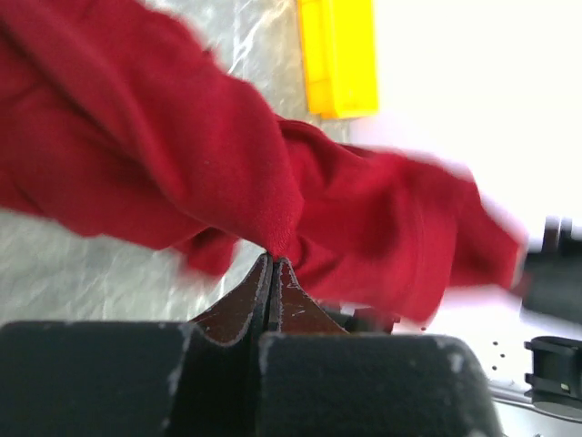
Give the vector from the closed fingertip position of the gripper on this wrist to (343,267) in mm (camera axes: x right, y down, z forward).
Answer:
(33, 5, 28)

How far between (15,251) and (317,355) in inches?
11.50

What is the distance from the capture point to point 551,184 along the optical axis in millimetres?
677

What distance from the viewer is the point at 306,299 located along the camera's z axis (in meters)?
0.096

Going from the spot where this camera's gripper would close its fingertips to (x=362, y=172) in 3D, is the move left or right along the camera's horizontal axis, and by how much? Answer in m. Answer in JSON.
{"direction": "right", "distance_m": 0.043}

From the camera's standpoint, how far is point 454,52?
70.4 cm

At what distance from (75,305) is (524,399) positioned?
0.855m

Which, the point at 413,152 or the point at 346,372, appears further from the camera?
the point at 413,152

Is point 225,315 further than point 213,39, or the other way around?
point 213,39

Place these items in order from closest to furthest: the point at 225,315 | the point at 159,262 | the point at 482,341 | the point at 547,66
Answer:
1. the point at 225,315
2. the point at 159,262
3. the point at 547,66
4. the point at 482,341

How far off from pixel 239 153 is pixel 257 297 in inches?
3.31

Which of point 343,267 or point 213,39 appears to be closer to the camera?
point 343,267

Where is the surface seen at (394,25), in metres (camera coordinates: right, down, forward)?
(0.220, -0.411, 0.744)

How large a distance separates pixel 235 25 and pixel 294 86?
0.522 ft

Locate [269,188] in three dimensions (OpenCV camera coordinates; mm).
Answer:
(-9, -14, 157)

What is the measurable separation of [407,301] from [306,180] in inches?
3.32

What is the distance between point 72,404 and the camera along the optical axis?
0.097ft

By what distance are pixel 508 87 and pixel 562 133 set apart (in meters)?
0.128

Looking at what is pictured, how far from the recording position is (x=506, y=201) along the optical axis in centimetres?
72.2

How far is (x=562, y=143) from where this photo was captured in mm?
655

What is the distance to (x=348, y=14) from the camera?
755 mm

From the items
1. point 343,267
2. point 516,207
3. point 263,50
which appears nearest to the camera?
point 343,267

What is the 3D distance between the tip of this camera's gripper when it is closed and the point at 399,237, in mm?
69

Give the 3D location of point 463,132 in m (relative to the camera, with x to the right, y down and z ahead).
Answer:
(0.358, -0.182, 0.730)

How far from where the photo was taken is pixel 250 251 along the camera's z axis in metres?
0.492

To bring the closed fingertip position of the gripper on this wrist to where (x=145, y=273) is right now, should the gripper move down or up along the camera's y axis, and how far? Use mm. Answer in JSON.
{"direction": "down", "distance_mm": 34}

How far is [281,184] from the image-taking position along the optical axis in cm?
15.9
